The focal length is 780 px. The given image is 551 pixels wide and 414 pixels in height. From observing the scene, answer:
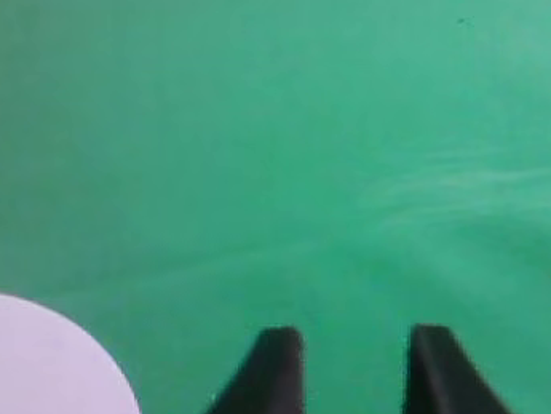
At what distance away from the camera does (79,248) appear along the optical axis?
26.7 centimetres

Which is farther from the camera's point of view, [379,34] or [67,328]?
[379,34]

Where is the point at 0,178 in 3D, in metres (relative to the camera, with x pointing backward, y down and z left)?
(-0.264, -0.010, 0.088)

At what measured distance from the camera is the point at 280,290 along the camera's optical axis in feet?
0.908

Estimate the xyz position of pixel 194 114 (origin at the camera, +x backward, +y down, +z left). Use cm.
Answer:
(-27.4, -3.2, 2.8)

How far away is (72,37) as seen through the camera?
0.882 feet

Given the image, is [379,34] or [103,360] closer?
[103,360]

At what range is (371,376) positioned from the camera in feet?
0.921

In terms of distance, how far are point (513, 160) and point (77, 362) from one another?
0.170 meters

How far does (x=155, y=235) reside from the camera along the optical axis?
0.271 meters

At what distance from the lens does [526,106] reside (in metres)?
0.293

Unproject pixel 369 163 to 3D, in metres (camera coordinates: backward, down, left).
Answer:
(-0.283, -0.016, -0.034)

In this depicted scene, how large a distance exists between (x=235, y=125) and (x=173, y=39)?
0.119 feet

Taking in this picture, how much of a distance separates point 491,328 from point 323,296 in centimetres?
6.5

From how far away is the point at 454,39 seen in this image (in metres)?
0.289

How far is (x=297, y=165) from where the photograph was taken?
0.279 metres

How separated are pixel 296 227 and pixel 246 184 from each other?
0.023 meters

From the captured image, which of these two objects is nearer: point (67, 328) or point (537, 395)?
point (67, 328)

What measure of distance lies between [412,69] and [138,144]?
10.3 centimetres

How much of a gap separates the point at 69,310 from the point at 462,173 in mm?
146

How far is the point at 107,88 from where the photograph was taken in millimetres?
270
